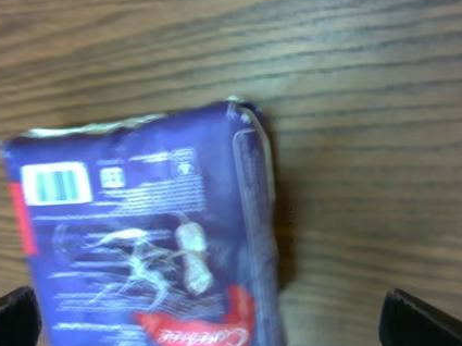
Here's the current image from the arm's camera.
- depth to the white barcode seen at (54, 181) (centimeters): 16.0
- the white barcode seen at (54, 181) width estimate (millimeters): 18
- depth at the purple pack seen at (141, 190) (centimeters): 15.0
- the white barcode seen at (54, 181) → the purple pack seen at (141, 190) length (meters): 0.043
